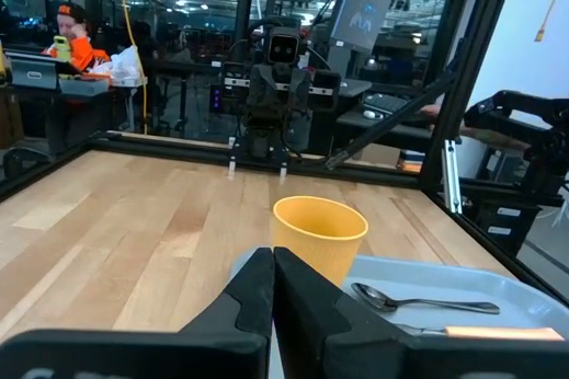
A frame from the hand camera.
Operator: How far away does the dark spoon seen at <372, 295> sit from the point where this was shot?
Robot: Somewhere near 37.0 cm.
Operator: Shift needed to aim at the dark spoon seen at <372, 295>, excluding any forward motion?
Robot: That's 12.9 cm to the right and 16.4 cm down.
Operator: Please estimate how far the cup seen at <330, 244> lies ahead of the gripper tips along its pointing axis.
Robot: That'd be 15.3 cm.
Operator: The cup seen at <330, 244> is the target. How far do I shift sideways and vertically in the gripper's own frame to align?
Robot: The in-plane displacement from the gripper axis to the cup seen at <330, 244> amounts to 6.2 cm to the right and 7.2 cm down.
